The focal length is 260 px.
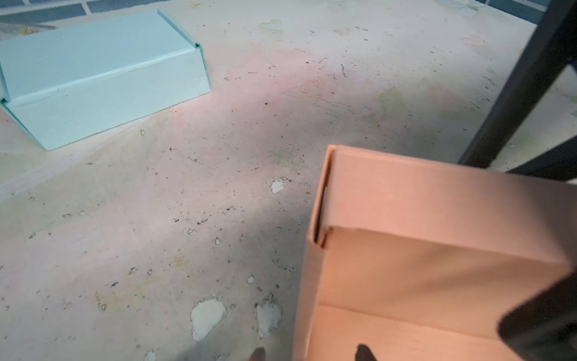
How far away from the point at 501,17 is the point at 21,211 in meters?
0.680

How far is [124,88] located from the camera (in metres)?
0.248

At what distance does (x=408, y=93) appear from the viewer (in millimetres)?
298

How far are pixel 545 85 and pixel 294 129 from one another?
19.2 cm

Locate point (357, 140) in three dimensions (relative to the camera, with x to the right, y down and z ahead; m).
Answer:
(0.066, -0.034, 0.247)

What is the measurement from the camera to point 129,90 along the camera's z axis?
252mm

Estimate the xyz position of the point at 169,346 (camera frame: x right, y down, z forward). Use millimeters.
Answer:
(-65, 85, 141)

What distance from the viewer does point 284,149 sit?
240 millimetres

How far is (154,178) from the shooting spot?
0.219m

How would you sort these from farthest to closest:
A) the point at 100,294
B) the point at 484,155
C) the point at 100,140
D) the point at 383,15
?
the point at 383,15
the point at 100,140
the point at 100,294
the point at 484,155

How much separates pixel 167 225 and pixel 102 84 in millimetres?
132

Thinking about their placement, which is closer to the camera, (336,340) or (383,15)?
(336,340)

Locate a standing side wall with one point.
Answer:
[309,275]

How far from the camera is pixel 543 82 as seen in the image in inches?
3.33

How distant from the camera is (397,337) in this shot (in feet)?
0.446

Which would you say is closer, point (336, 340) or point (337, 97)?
point (336, 340)

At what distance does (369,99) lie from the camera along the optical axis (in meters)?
0.290

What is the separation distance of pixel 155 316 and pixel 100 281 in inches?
1.74
